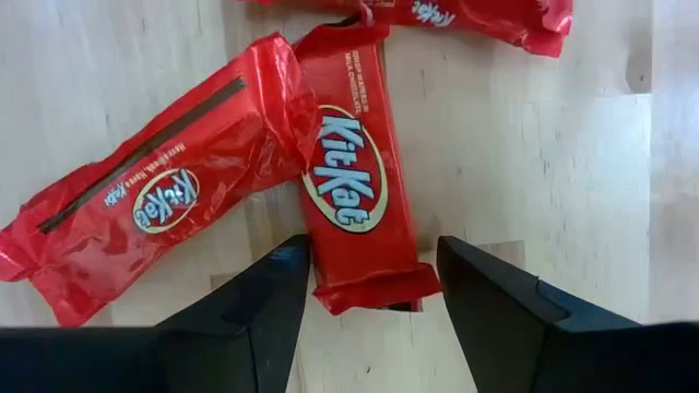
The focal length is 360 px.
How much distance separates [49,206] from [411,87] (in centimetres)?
9.0

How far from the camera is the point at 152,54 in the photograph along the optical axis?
8.6cm

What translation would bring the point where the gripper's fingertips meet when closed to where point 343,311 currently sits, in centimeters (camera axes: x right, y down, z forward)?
(-1.2, 1.2, -1.7)

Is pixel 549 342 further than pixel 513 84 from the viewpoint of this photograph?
No

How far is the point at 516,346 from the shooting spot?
68mm

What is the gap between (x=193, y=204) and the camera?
3.21 inches

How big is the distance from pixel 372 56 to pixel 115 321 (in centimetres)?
10.0

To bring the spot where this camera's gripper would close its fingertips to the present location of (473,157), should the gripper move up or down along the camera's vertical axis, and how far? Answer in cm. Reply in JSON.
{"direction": "up", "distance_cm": 2.9}

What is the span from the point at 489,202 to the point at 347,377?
66mm

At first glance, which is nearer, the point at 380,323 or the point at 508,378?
the point at 508,378

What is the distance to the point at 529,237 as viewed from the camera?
103 millimetres

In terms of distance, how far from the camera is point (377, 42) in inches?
3.42

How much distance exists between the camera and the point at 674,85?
10.0 centimetres

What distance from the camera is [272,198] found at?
0.313ft

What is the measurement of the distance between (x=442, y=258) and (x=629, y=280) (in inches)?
2.45

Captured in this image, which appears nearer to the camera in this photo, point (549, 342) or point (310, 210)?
point (549, 342)

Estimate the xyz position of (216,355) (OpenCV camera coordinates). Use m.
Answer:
(-0.017, 0.020, 0.044)

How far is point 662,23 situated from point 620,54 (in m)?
0.014

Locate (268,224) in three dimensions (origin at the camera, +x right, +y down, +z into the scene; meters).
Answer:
(-0.022, 0.008, 0.096)

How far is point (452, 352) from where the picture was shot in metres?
0.106

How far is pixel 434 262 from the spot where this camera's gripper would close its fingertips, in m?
0.016

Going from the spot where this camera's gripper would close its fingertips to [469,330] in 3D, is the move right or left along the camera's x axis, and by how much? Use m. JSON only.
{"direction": "right", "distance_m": 0.019}

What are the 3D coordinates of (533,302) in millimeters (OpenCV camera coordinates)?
(34, 20, 65)

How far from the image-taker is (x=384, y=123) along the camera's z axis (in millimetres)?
88

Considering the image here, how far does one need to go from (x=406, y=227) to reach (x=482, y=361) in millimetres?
36
